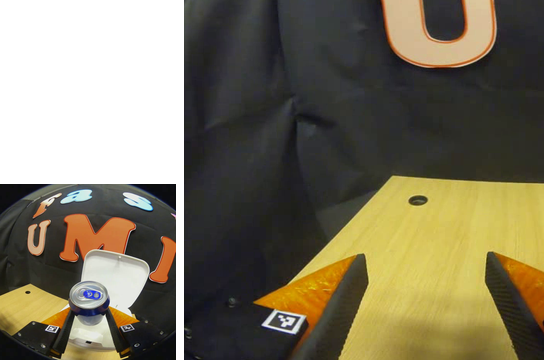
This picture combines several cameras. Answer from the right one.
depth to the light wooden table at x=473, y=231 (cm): 42
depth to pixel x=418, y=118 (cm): 51
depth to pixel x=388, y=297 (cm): 33
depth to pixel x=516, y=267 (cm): 11
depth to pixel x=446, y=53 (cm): 40
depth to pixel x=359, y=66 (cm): 50
